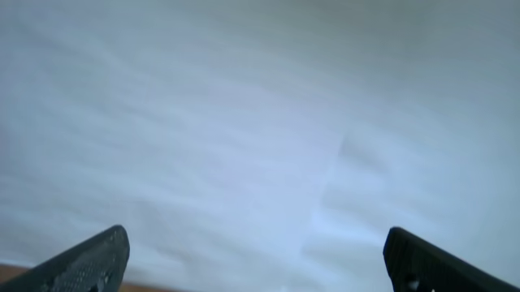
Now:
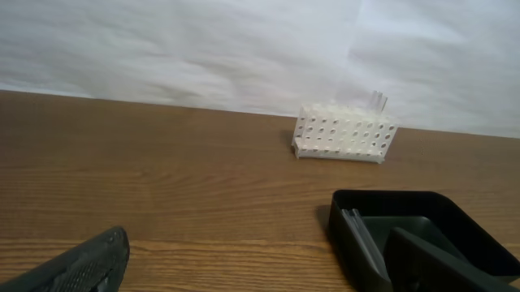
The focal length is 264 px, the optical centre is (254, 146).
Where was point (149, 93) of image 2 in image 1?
hidden
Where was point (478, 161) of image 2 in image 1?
out of view
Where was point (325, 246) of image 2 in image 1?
out of view
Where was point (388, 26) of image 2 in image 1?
[338, 233]
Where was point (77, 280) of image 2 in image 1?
on the gripper
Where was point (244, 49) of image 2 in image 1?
[201, 240]
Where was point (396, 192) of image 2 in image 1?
out of view
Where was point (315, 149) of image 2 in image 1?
out of view
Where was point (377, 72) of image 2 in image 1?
[328, 269]
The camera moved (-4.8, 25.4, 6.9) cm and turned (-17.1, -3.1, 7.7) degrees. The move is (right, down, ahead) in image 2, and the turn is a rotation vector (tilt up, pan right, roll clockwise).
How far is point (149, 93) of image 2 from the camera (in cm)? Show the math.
In image 1: hidden, so can't triangulate
Depth by eye ≈ 61.0 cm
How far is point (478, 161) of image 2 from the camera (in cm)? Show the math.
In image 1: out of view, so can't triangulate
Depth by eye ≈ 60.2 cm
